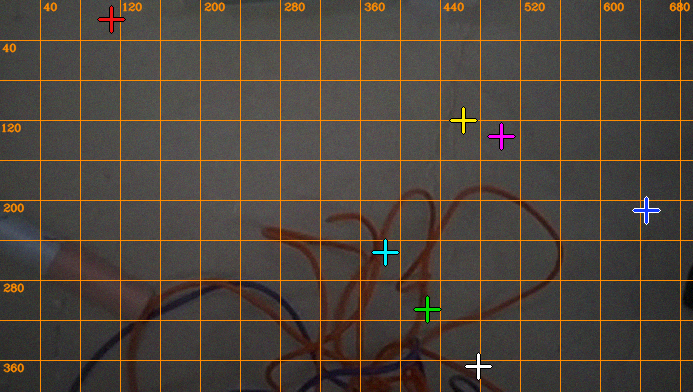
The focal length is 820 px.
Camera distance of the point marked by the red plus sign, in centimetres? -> 26.3cm
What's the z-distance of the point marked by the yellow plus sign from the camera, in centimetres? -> 29.9cm
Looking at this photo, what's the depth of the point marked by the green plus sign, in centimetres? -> 28.0cm
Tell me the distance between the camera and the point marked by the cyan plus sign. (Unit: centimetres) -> 27.9cm
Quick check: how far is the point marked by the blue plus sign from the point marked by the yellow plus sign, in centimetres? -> 7.9cm
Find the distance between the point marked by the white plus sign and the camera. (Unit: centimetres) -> 28.2cm
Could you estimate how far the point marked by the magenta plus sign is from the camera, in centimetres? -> 30.3cm
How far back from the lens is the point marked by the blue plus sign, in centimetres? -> 31.8cm
